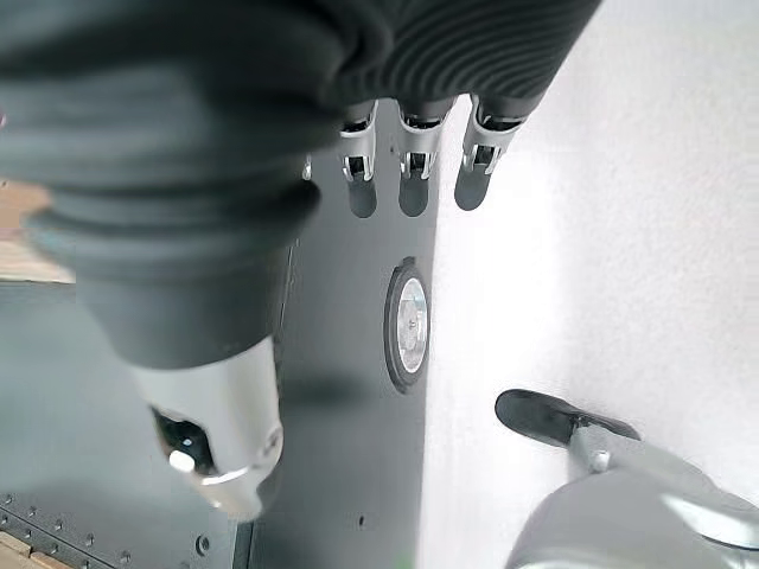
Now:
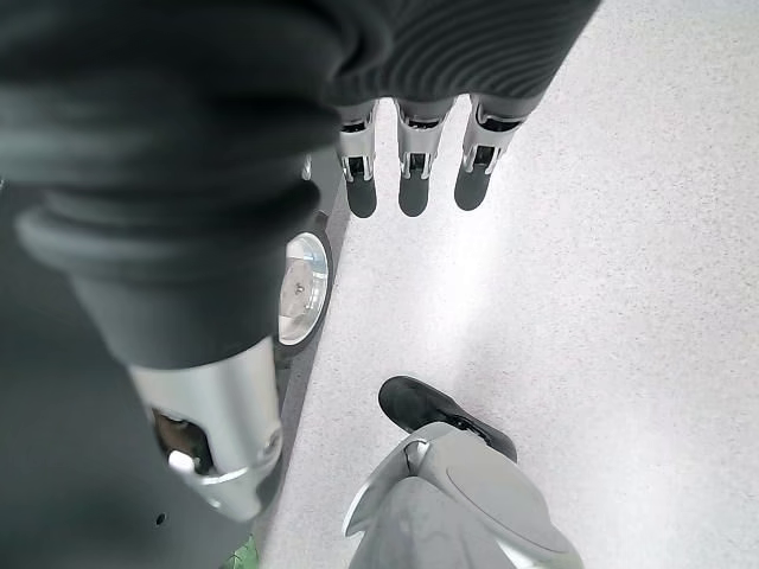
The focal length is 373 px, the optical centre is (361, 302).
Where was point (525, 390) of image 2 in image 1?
[632, 383]
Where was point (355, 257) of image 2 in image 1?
[445, 290]
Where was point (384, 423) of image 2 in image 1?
[505, 432]
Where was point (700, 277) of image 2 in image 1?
out of view
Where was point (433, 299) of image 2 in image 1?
[525, 315]
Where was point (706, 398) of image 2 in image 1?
out of view
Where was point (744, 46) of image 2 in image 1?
out of view
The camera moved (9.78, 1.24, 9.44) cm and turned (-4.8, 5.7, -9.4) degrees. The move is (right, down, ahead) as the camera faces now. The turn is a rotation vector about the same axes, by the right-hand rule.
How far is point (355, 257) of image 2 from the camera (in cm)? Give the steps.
Same point in image 1: (445, 290)
Lens distortion: small
Corrected for the turn = (445, 290) rotated by (4.8, -5.7, 9.4) degrees = (411, 270)
Disparity in x = 411 - 355 = 56 px
Pixels from centre = 411 - 361 = 50 px
Depth = (focal length × move right - pixels from centre × move ahead) / disparity = (373 × 9.78 - 50 × 9.44) / 56 = (3647.94 - 472) / 56 = 3175.94 / 56 = 56.7 cm
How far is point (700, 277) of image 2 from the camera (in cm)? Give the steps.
Same point in image 1: out of view, so can't triangulate
Depth by eye ≈ 44.9 cm
